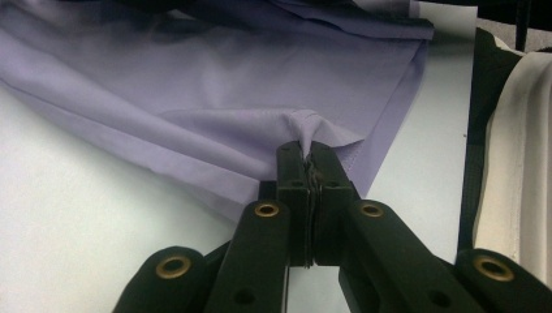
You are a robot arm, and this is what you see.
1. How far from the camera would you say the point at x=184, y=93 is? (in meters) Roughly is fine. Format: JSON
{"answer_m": 0.18}
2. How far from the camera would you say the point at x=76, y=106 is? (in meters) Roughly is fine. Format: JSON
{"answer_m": 0.17}
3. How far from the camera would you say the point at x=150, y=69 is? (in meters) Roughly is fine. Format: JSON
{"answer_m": 0.19}
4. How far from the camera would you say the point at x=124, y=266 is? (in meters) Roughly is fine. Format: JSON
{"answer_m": 0.13}
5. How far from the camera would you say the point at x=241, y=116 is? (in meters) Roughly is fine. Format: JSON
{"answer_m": 0.15}
